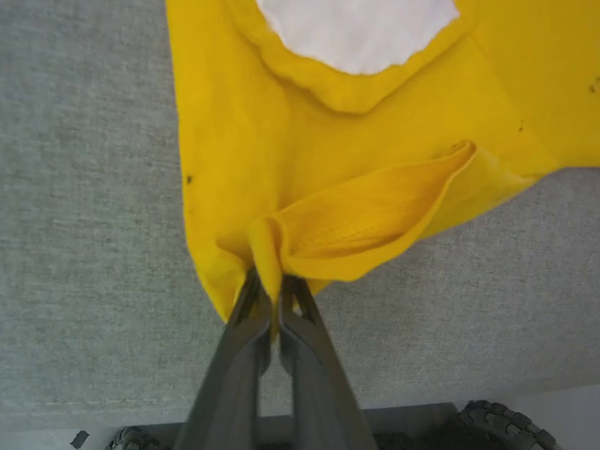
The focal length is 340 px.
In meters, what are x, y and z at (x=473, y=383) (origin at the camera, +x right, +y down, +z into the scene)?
(0.082, 0.076, 0.163)

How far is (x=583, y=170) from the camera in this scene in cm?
15.8

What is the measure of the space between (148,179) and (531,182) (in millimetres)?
149

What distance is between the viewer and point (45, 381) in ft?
0.336

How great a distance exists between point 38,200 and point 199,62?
0.197ft

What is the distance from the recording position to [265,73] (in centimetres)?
10.5

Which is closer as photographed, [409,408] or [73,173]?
[73,173]

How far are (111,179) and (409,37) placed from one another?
4.28 inches

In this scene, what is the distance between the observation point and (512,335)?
15.9cm

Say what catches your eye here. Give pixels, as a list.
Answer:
- knobbly black wheel [510,431]

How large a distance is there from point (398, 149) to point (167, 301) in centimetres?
9.5

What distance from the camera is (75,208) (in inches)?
3.71

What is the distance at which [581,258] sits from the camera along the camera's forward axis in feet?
0.542

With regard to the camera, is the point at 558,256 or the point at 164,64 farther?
the point at 558,256

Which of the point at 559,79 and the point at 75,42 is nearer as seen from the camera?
the point at 75,42

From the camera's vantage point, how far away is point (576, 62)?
149 millimetres

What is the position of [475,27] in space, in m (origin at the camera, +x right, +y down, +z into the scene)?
(0.066, -0.075, 0.128)

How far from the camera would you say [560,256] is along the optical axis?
161 millimetres
